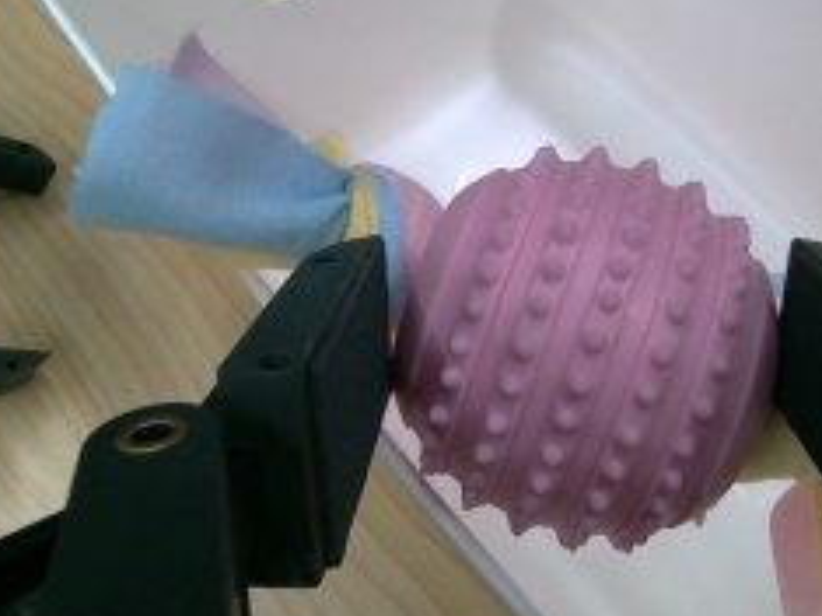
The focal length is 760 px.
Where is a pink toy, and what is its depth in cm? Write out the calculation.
Position in the image: (589, 337)
Edges: (399, 338), (769, 361)
Size in the image = √((769 - 399)² + (361 - 338)²) = 371 px
Actual size ≈ 4.6 cm
Depth = focal length × actual size / size in the image = 760 × 4.6 / 371 = 9.4 cm
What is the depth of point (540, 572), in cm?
24.0
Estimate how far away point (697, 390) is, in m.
0.09
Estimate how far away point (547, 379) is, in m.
0.09
